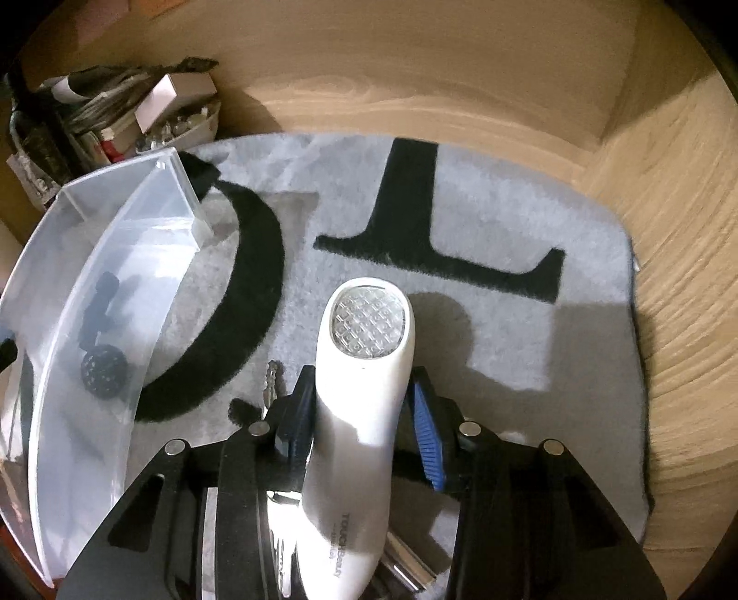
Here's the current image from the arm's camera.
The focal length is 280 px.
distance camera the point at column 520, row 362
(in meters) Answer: 0.138 m
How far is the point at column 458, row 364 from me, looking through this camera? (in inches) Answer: 5.5 in
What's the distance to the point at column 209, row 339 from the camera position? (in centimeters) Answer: 14.8 cm
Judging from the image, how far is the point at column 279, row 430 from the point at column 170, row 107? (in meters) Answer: 0.323 m
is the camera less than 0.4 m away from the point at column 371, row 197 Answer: yes
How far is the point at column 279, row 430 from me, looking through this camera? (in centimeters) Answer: 7.7 cm
